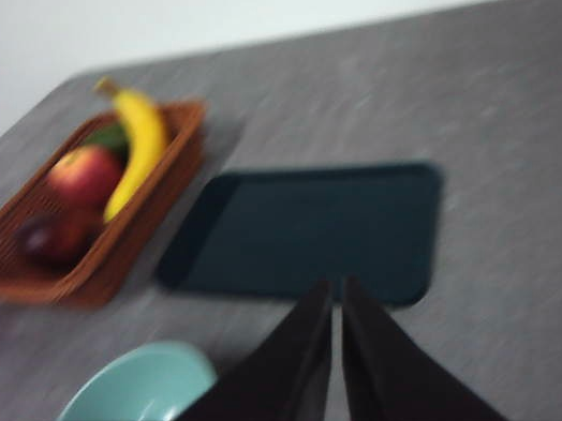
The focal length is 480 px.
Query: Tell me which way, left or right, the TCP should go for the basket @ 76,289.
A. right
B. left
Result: B
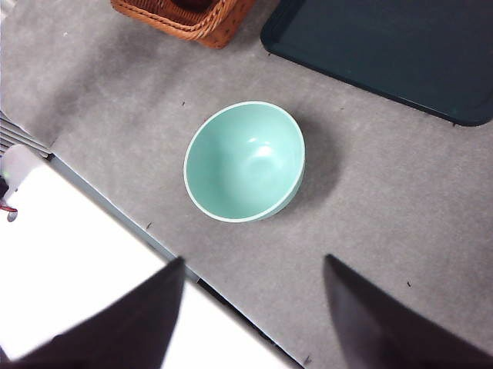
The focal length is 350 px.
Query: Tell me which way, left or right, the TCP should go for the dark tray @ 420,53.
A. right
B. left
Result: A
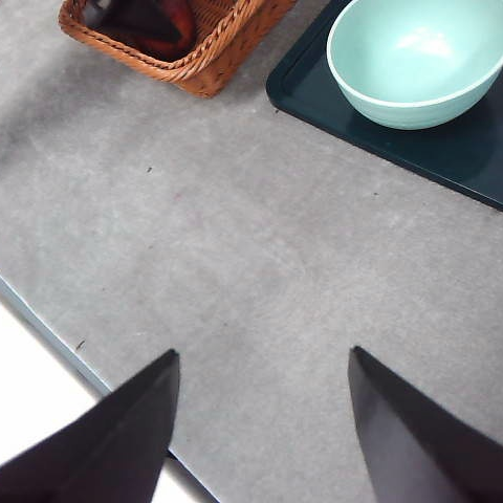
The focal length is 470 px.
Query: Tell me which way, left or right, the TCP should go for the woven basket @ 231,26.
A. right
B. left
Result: B
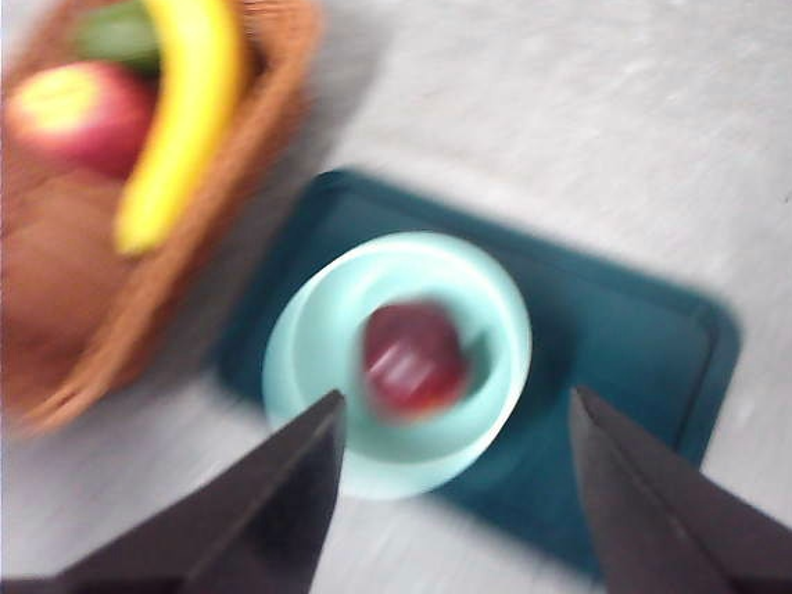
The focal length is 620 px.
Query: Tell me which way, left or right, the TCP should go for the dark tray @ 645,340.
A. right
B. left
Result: A
